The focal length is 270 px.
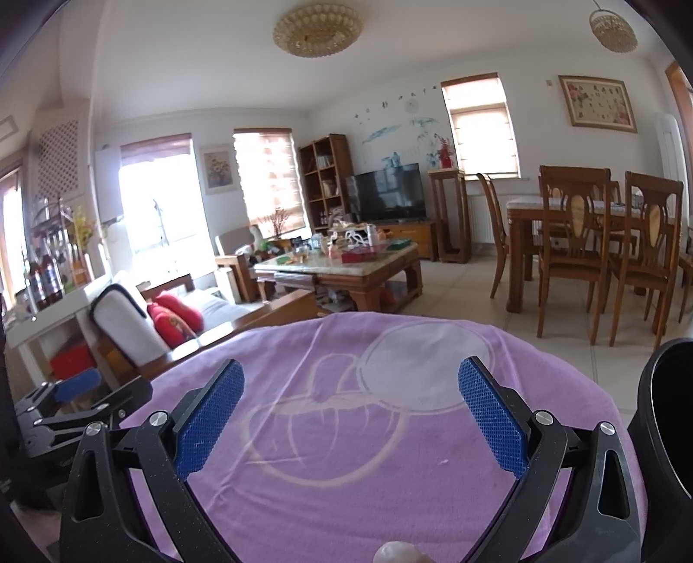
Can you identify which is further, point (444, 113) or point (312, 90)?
point (312, 90)

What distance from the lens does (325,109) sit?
388.9 cm

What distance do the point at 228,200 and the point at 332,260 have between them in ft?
7.411

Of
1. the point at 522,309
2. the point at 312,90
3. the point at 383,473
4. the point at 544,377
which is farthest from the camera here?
the point at 312,90

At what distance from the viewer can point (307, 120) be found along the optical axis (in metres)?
4.199

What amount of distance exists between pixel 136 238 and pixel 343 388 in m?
3.468

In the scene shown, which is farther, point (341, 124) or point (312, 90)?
point (341, 124)

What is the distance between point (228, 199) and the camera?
3375 millimetres

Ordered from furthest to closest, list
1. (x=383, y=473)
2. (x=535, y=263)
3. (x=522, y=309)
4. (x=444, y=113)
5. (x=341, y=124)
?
(x=341, y=124) > (x=444, y=113) > (x=535, y=263) > (x=522, y=309) > (x=383, y=473)

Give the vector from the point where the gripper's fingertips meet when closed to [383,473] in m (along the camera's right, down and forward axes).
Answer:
(0.026, 0.100, 0.036)

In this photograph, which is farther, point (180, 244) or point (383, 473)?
point (180, 244)

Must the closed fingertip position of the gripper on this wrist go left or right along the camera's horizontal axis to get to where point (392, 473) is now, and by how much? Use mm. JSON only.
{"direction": "right", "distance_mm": 32}

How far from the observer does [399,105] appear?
10.222ft

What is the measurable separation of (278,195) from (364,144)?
157.0 centimetres

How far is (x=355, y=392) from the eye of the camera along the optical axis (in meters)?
0.263

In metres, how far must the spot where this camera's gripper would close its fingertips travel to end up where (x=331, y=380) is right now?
0.173

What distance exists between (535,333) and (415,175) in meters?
2.501

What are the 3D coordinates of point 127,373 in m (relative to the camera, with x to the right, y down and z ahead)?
(-0.757, 0.288, 0.660)

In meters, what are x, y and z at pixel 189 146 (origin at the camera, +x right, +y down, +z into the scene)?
(-2.157, -1.963, 2.833)

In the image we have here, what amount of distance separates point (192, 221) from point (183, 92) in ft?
5.888

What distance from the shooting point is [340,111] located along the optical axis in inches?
147.31

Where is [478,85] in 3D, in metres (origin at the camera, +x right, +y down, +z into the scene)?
(1.664, -2.588, 2.356)

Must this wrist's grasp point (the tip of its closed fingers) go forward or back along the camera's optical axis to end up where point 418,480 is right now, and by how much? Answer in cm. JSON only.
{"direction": "forward", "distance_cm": 2.2}

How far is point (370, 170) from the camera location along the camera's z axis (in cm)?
384.8

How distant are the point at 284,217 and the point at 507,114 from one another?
3.562 m

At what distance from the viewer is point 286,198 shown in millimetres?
4098

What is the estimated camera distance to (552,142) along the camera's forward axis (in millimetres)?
2079
